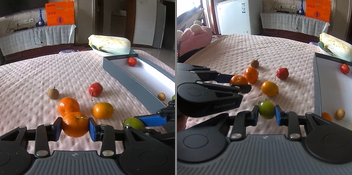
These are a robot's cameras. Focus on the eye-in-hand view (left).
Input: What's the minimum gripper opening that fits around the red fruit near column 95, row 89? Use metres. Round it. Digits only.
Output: 0.03
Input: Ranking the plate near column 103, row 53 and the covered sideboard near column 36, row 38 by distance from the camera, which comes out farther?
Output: covered sideboard
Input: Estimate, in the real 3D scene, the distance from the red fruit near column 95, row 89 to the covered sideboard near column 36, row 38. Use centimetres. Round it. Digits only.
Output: 160
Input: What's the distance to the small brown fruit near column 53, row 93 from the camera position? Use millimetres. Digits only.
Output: 246
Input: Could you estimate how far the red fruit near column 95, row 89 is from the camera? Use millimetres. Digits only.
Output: 242
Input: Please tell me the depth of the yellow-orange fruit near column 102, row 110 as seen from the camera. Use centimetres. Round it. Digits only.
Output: 19
